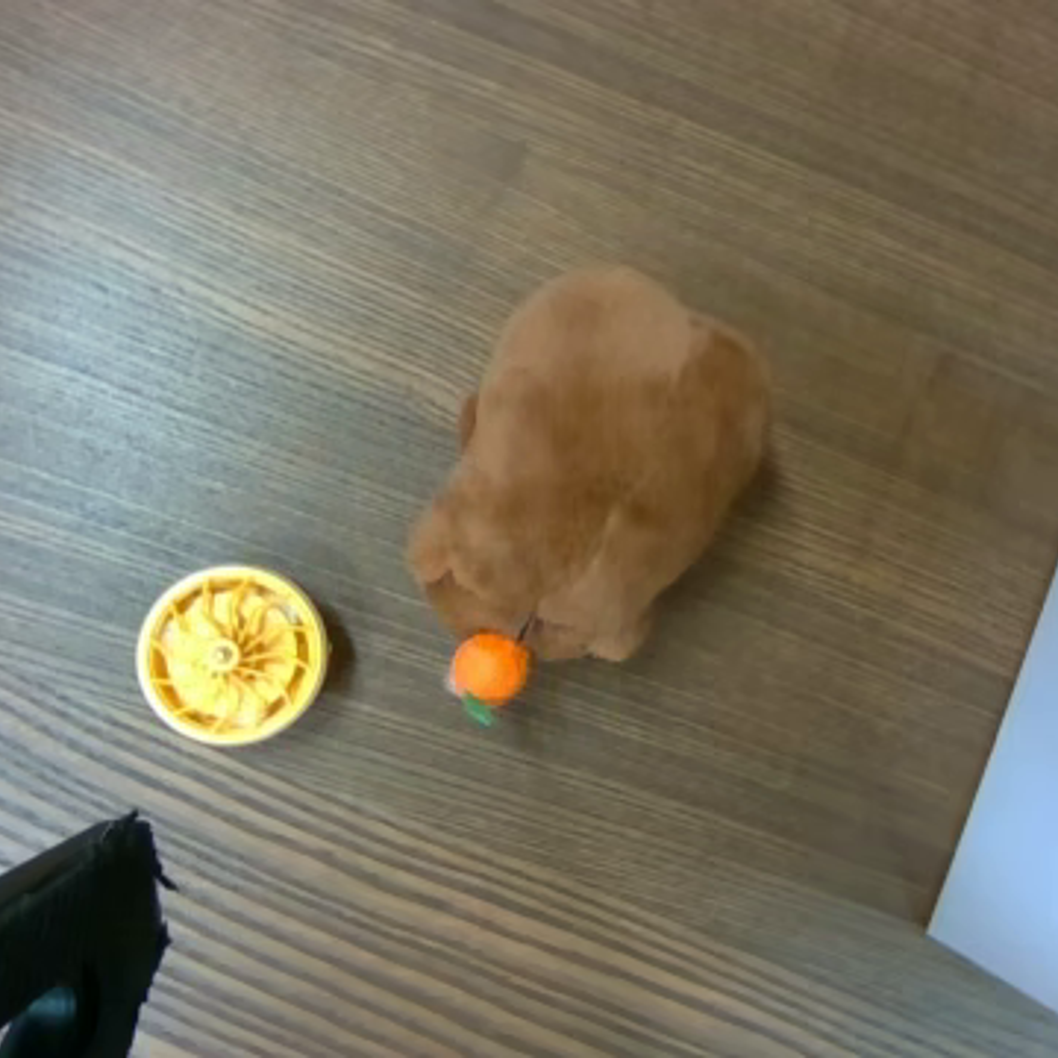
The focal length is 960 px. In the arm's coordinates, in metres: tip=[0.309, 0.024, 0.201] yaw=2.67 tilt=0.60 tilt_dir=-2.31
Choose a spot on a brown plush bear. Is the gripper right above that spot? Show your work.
Brown plush bear: pixel (615, 412)
Going straight down, the gripper lands at: (499, 716)
Offset right in the image ≈ 0.022 m
Offset up in the image ≈ 0.078 m
Image right, in the arm's axes = (cos(yaw), sin(yaw)) = (cos(2.67), sin(2.67)) = (-0.891, 0.454)
Image up, in the arm's axes = (-sin(yaw), cos(yaw)) = (-0.454, -0.891)
Move = offset right × image right + offset up × image up = 0.022 × (-0.891, 0.454) + 0.078 × (-0.454, -0.891) = (-0.055, -0.060) m
Target = tip + move = (0.309, 0.024) + (-0.055, -0.060) = (0.254, -0.036) m
Distance to move = √((-0.055)² + (-0.060)²) = 0.081 m
Lined up (within 0.02 m)? 0.081 ≥ 0.02, so no
